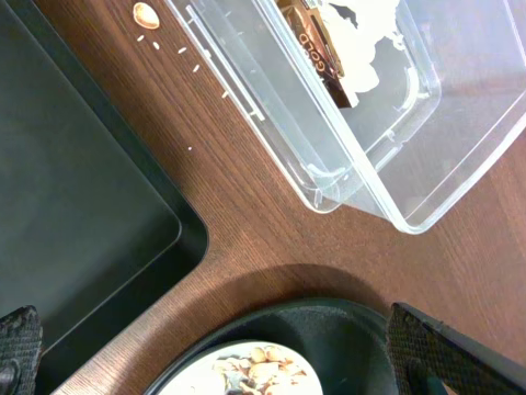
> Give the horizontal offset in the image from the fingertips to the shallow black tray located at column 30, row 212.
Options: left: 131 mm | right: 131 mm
left: 131 mm
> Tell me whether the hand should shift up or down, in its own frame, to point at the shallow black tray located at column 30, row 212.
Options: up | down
down
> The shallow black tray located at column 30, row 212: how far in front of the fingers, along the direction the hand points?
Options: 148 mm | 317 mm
148 mm
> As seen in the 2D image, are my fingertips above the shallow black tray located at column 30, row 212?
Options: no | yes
no
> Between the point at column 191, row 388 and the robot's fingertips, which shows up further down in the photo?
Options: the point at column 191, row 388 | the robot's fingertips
the point at column 191, row 388
